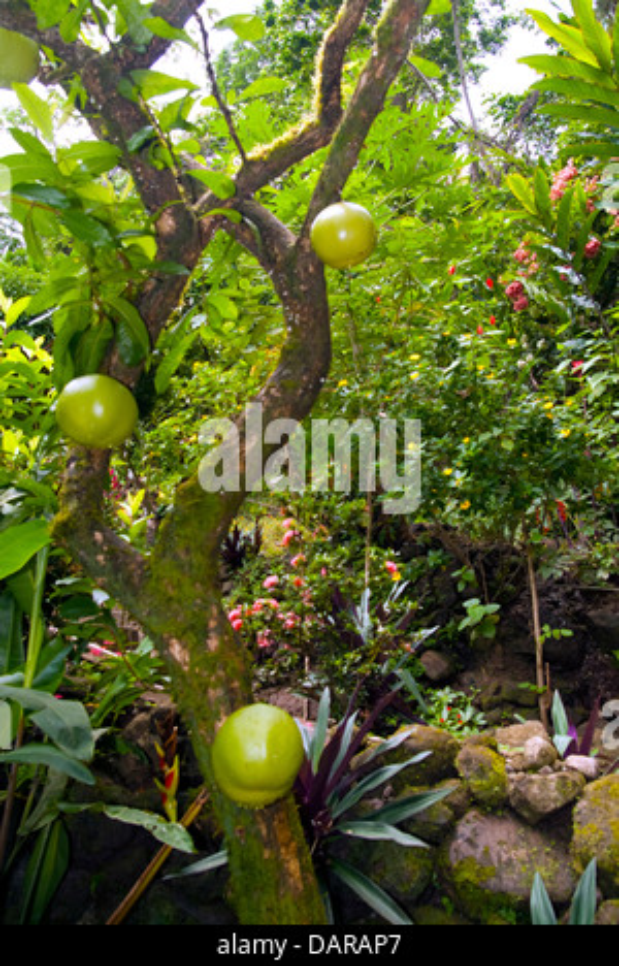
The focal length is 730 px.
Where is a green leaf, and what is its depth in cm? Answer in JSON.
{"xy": [44, 872], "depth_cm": 139.1}
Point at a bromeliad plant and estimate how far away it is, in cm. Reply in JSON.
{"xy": [347, 789], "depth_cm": 163.9}
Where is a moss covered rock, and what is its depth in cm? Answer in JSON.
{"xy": [502, 865], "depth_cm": 146.1}
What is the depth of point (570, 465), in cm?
236.4
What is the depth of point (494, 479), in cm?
236.5
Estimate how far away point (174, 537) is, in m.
1.36
